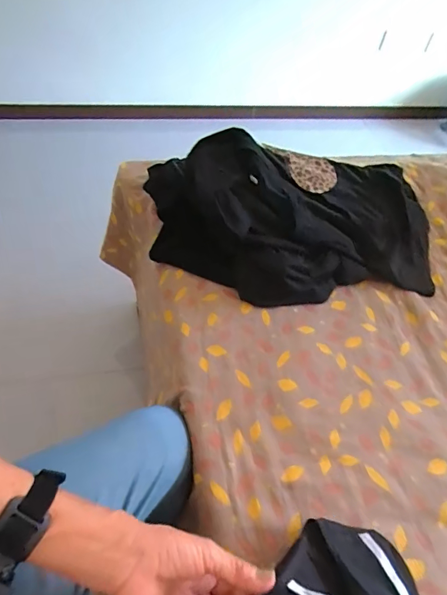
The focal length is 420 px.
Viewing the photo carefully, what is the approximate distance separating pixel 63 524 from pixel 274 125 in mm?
2045

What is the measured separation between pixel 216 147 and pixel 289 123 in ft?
5.176

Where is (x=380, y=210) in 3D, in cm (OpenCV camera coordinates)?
(25.9, -14.4, 71.0)

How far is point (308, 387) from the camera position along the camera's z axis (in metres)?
0.562

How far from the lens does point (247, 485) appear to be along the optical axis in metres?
0.492

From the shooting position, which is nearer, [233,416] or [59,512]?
[59,512]

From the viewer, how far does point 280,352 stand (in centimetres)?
59.9

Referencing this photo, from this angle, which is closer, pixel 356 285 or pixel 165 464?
pixel 165 464

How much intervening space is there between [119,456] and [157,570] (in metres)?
0.138

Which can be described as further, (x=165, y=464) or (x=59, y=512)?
(x=165, y=464)

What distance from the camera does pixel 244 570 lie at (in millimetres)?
360

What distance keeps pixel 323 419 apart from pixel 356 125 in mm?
1994

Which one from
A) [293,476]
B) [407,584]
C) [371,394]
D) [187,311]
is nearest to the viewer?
[407,584]

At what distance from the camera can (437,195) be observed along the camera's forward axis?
0.857 metres

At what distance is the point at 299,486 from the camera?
488mm

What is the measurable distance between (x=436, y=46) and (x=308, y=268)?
6.168 ft

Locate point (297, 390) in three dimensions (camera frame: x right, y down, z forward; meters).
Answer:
(0.096, 0.121, 0.559)

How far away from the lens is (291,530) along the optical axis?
457 mm

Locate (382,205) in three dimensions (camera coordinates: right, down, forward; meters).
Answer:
(0.262, -0.153, 0.710)

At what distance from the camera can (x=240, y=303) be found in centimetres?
65.6

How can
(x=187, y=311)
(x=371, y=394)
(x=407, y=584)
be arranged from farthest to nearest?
(x=187, y=311) > (x=371, y=394) > (x=407, y=584)

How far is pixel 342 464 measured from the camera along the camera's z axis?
0.508 m

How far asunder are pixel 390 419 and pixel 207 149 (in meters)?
0.481
